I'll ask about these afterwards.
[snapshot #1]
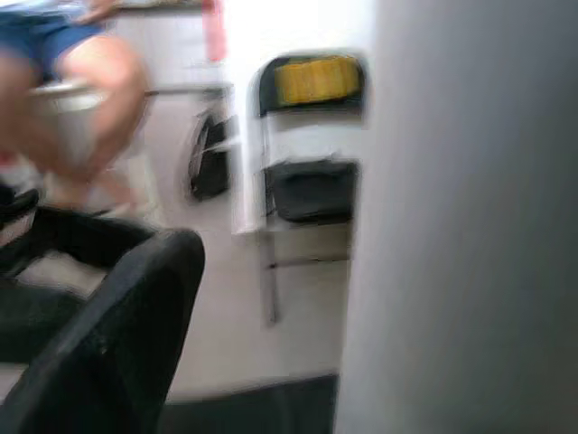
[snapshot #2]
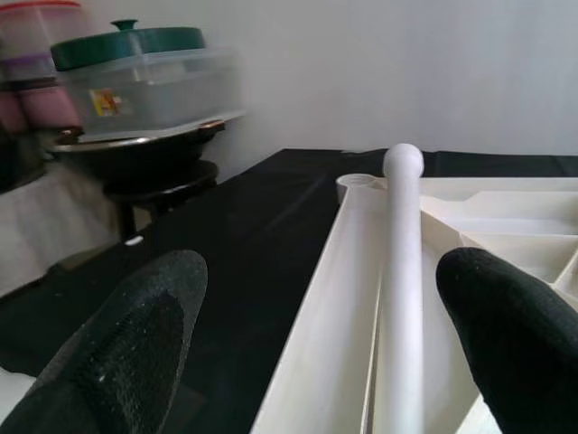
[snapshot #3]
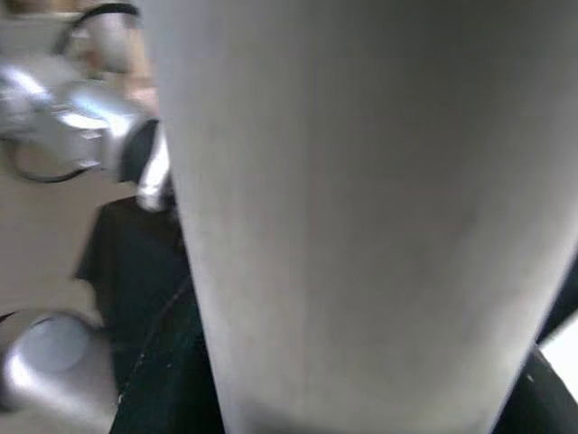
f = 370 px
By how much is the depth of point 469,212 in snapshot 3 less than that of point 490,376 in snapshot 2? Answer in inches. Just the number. 1.3
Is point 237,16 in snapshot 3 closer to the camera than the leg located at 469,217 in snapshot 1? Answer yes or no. yes
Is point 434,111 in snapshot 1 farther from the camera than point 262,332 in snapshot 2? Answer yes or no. no
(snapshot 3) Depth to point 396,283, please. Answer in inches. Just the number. 1.9
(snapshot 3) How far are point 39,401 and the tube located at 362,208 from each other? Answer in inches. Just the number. 14.7
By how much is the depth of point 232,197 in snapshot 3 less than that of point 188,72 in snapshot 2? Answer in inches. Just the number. 27.8
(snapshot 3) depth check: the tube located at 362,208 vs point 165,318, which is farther point 165,318
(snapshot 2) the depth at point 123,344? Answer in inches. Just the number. 2.4
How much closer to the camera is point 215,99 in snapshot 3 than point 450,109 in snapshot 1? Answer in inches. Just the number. 1.3
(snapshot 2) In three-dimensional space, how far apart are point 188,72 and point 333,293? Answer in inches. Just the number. 24.3
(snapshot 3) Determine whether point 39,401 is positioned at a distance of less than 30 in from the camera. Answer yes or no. yes
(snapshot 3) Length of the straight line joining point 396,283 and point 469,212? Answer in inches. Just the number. 0.5
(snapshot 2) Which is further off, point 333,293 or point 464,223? point 464,223
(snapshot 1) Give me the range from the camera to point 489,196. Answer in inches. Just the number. 3.0
